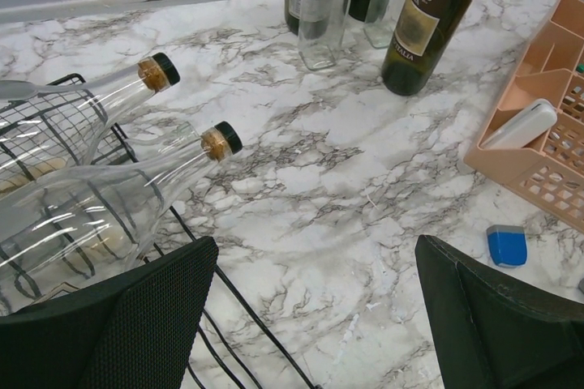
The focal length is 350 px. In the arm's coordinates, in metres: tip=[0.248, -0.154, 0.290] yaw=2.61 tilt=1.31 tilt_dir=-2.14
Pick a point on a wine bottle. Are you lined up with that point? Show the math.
Wine bottle: at (49, 130)
Spot straight below the gripper: (290, 316)
Offset right in the image ≈ -0.228 m
Offset up in the image ≈ 0.142 m
Image right, in the arm's axes = (cos(yaw), sin(yaw)) = (cos(2.61), sin(2.61)) = (-0.862, 0.507)
Image up, in the arm's axes = (-sin(yaw), cos(yaw)) = (-0.507, -0.862)
Move = offset right × image right + offset up × image up = -0.228 × (-0.862, 0.507) + 0.142 × (-0.507, -0.862) = (0.125, -0.238) m
New position = tip + move = (0.248, -0.154) + (0.125, -0.238) = (0.373, -0.392) m
Distance to move = √(0.125² + (-0.238)²) = 0.269 m
Lined up (within 0.02 m)? 0.269 ≥ 0.02, so no
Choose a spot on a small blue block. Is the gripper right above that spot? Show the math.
Small blue block: at (504, 237)
Spot straight below the gripper: (290, 316)
Offset right in the image ≈ 0.271 m
Offset up in the image ≈ 0.098 m
Image right, in the arm's axes = (cos(yaw), sin(yaw)) = (cos(2.61), sin(2.61)) = (-0.862, 0.507)
Image up, in the arm's axes = (-sin(yaw), cos(yaw)) = (-0.507, -0.862)
Move = offset right × image right + offset up × image up = 0.271 × (-0.862, 0.507) + 0.098 × (-0.507, -0.862) = (-0.283, 0.053) m
New position = tip + move = (0.248, -0.154) + (-0.283, 0.053) = (-0.035, -0.101) m
Distance to move = √((-0.283)² + 0.053²) = 0.288 m
Lined up (within 0.02 m)? 0.288 ≥ 0.02, so no
